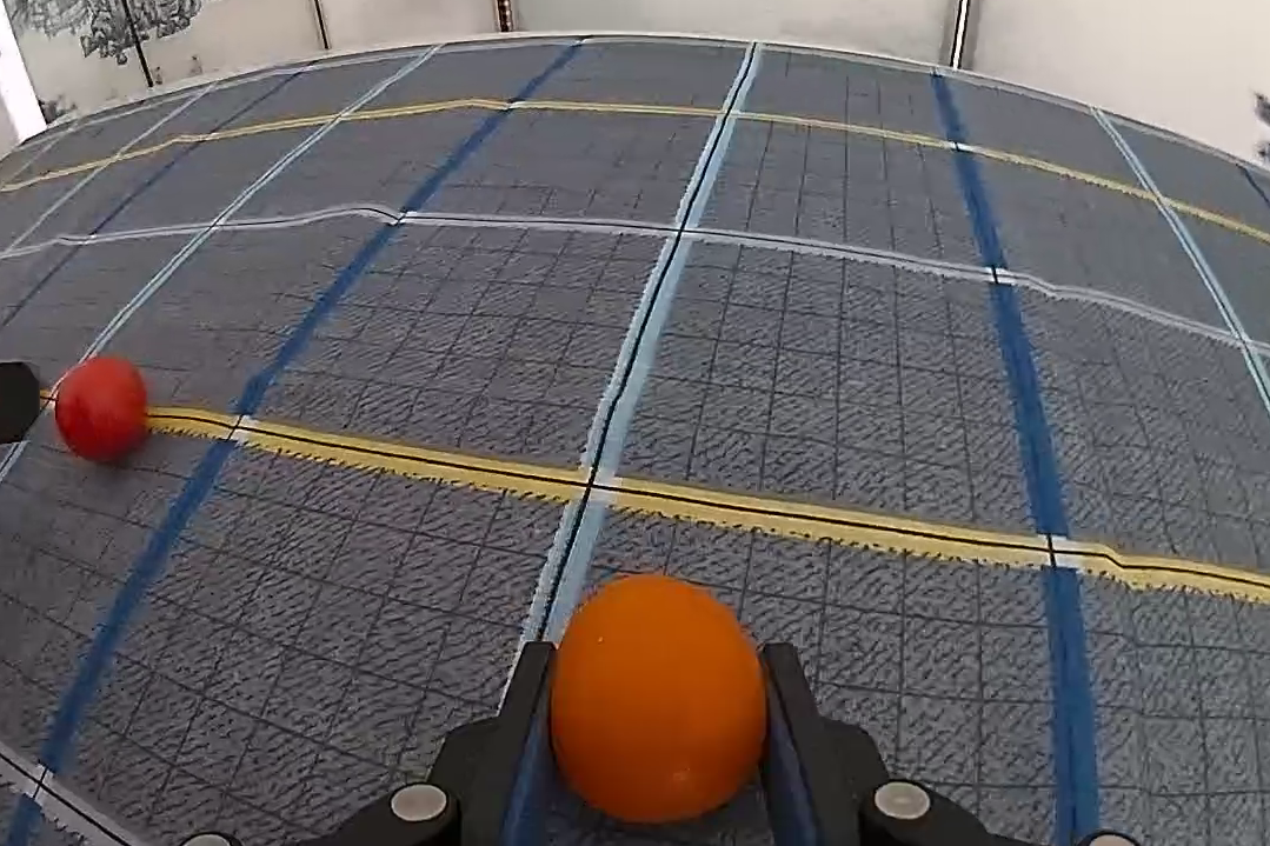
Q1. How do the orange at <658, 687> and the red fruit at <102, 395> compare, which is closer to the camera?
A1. orange

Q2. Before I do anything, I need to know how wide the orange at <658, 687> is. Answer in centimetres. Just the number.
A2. 3.1

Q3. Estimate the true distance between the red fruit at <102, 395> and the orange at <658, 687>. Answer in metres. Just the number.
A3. 0.174

